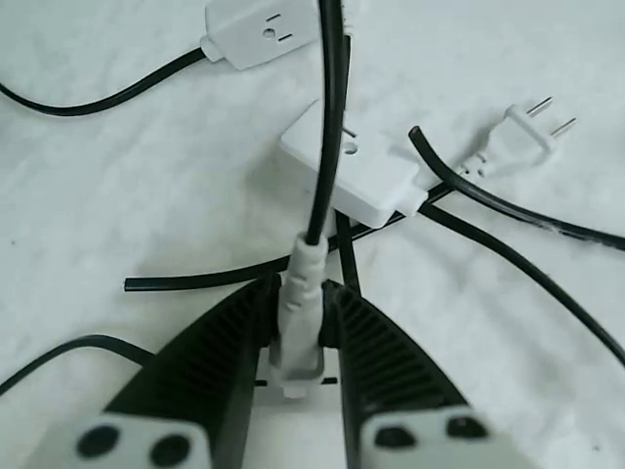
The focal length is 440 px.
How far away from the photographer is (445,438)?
0.07 m

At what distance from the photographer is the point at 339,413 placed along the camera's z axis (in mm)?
151

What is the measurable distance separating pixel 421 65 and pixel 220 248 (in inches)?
4.78

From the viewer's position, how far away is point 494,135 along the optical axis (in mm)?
173

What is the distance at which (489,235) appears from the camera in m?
0.16

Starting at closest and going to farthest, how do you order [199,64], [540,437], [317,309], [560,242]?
1. [317,309]
2. [540,437]
3. [560,242]
4. [199,64]

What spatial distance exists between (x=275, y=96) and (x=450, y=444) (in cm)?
17.0

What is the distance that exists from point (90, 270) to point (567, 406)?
184 millimetres

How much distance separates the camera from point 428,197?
0.565 feet

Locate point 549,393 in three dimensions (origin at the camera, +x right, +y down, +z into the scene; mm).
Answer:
(79, 54, 145)

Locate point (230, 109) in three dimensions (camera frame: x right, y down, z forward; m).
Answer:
(-0.036, -0.056, 0.208)

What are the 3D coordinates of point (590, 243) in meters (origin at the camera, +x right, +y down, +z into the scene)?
(0.102, 0.006, 0.160)

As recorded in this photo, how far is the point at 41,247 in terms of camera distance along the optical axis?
0.19 metres

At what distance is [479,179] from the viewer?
0.17 m

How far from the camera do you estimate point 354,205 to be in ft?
0.53

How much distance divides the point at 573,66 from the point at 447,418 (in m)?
0.17

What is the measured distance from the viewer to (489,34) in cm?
20.2

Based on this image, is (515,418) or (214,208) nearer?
(515,418)

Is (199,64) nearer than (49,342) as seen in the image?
No

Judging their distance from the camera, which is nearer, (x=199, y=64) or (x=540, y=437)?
(x=540, y=437)

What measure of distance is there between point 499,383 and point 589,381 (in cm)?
2.8

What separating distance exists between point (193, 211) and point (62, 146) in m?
0.08

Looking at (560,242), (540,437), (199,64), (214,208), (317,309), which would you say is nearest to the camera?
(317,309)
